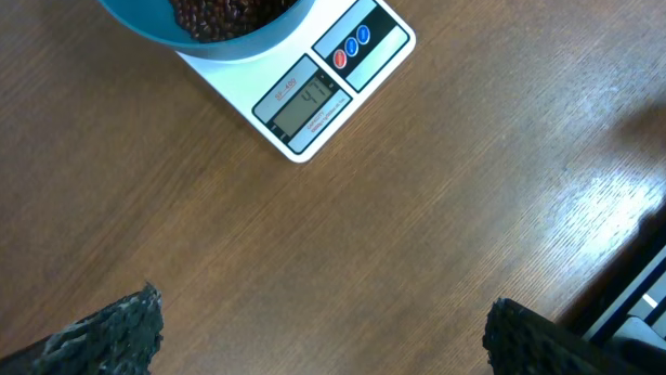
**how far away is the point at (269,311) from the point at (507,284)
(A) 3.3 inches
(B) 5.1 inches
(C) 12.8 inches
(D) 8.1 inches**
D

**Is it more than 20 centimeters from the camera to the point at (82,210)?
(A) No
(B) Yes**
B

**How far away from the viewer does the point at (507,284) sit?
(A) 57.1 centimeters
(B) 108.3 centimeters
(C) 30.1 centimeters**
C

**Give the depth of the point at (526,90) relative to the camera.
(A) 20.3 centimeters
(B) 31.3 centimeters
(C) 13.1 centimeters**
B

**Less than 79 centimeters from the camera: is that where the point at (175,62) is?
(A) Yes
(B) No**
A

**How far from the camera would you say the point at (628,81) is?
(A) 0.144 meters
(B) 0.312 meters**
B

